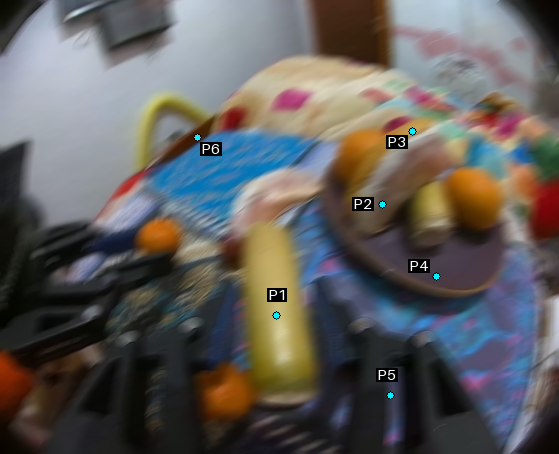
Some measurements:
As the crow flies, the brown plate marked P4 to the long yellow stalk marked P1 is 11.3 cm.
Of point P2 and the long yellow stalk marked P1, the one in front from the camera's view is the long yellow stalk marked P1.
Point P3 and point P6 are 66.2 cm apart.
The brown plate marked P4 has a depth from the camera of 11.6 cm.
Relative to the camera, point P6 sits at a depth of 62.8 cm.
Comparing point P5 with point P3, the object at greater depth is point P3.
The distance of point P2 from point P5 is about 12.3 cm.
